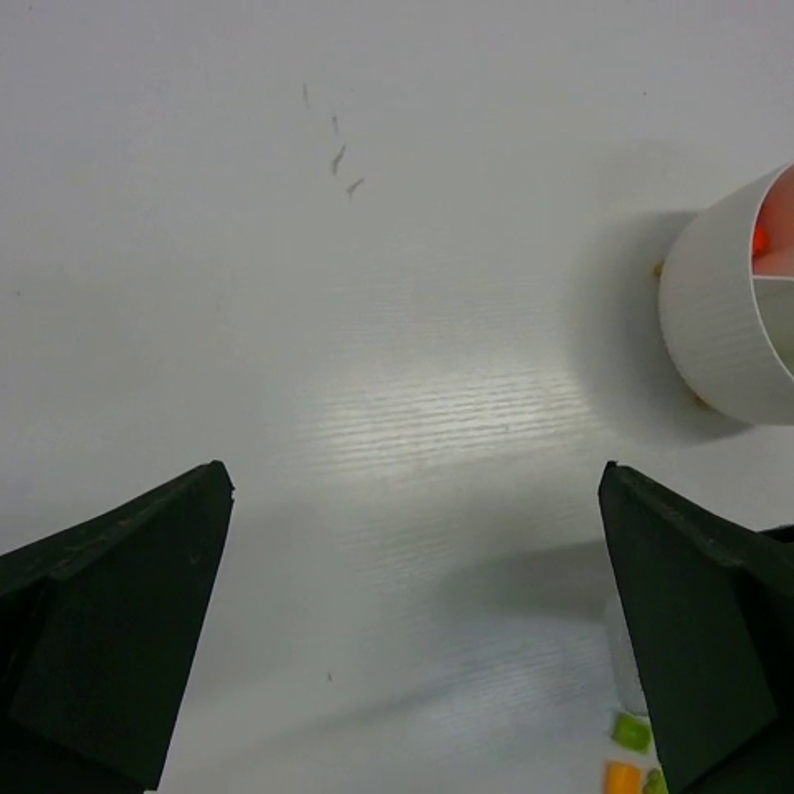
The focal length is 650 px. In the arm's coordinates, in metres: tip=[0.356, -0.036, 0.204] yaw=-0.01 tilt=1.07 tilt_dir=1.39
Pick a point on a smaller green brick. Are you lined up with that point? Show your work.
Smaller green brick: pixel (631, 735)
Where the gripper would land if lowered straight down: (311, 498)
Gap right in the image ≈ 0.186 m
Gap up in the image ≈ -0.137 m
Image right, in the arm's axes = (cos(yaw), sin(yaw)) = (cos(-0.01), sin(-0.01)) = (1.000, -0.010)
Image up, in the arm's axes = (-sin(yaw), cos(yaw)) = (0.010, 1.000)
Move = gap right × image right + gap up × image up = 0.186 × (1.000, -0.010) + (-0.137) × (0.010, 1.000) = (0.185, -0.139) m
Goal = tip + move = (0.356, -0.036) + (0.185, -0.139) = (0.541, -0.175) m
Length of the move = √(0.185² + (-0.139)²) = 0.231 m
Lined up (within 0.02 m)? 0.231 ≥ 0.02, so no
